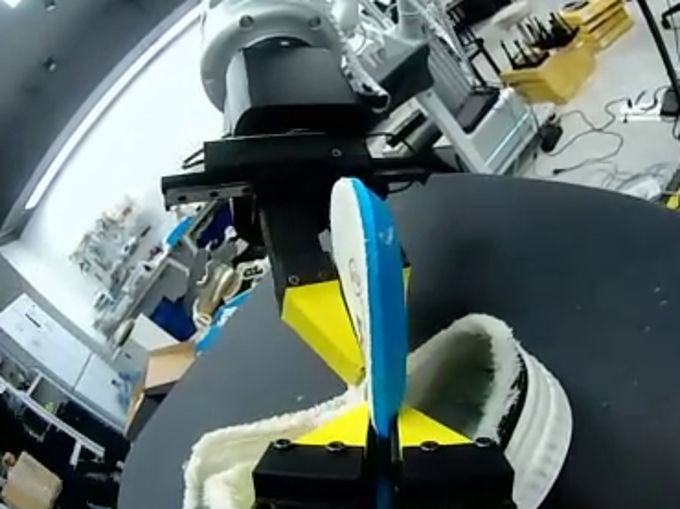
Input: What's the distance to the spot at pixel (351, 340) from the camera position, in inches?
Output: Around 5.2 inches
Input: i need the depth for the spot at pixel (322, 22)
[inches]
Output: Around 8.4 inches
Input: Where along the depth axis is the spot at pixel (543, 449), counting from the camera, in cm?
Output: Around 9.1 centimetres
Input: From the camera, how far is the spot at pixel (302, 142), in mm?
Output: Around 173 millimetres
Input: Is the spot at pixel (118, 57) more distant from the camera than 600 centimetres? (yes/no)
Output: No
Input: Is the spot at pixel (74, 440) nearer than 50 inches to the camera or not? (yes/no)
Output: No
